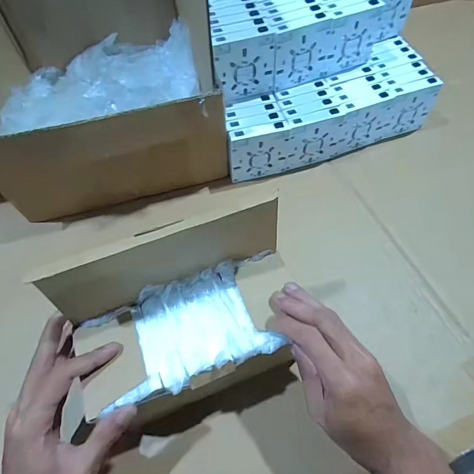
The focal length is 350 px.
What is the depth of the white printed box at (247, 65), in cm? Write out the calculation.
Opposite edges: (226, 36), (226, 105)
Real span ≈ 9.6 cm
Apparent span = 105 − 36 = 69 px
Distance = focal length × real span ÷ apparent span = 350 × 9.6 ÷ 69 = 48.7 cm
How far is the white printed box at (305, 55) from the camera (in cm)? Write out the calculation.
Opposite edges: (332, 20), (275, 91)
Real span ≈ 13.2 cm
Apparent span = √((332 − 275)² + (91 − 20)²) = 91 px
Distance = focal length × real span ÷ apparent span = 350 × 13.2 ÷ 91 = 50.8 cm
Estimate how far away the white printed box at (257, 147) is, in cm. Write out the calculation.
Opposite edges: (227, 134), (289, 134)
Real span ≈ 9.1 cm
Apparent span = 289 − 227 = 62 px
Distance = focal length × real span ÷ apparent span = 350 × 9.1 ÷ 62 = 51.4 cm
